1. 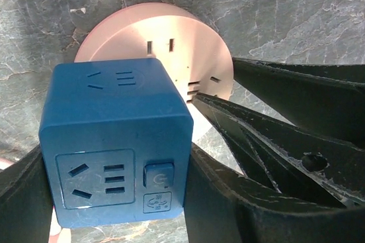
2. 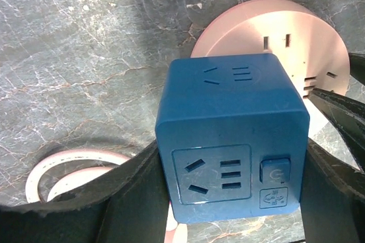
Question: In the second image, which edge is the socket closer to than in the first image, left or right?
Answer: right

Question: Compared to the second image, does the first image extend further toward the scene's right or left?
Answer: right

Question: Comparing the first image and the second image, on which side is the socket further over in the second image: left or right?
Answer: right

